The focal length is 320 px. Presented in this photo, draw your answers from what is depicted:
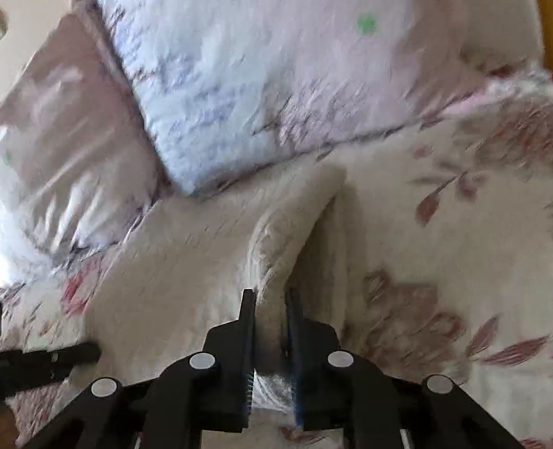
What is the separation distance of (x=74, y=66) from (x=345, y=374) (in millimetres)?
470

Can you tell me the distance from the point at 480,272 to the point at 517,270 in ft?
0.094

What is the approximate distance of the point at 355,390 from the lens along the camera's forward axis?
65mm

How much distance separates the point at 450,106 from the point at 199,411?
39.5 centimetres

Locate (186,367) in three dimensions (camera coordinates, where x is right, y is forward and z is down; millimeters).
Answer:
(-23, 75, 37)

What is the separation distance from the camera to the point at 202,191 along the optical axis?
413 millimetres

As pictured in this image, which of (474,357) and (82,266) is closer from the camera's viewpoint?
(474,357)

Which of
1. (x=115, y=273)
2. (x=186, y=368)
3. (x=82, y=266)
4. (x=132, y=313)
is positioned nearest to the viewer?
(x=186, y=368)

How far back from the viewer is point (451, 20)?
28.9cm

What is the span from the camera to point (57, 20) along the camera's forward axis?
1.106ft

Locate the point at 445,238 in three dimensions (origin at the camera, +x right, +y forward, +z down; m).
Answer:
(0.129, 0.219, 0.011)

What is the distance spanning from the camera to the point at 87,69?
34.3 centimetres

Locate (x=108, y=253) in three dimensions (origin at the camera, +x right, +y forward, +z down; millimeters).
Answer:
(-246, 420, 43)

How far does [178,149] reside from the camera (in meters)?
0.383

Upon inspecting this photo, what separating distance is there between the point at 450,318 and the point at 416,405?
5.23 inches

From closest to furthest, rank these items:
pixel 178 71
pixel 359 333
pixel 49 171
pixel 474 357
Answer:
pixel 474 357 → pixel 359 333 → pixel 178 71 → pixel 49 171

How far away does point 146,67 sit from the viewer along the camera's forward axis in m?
0.334

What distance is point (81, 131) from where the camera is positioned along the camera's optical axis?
36.6 cm

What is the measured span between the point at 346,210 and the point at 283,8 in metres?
0.213

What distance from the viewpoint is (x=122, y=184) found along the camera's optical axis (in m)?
0.397

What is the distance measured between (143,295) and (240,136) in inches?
8.35

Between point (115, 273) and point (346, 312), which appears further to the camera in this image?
point (115, 273)

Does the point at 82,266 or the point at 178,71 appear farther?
the point at 82,266
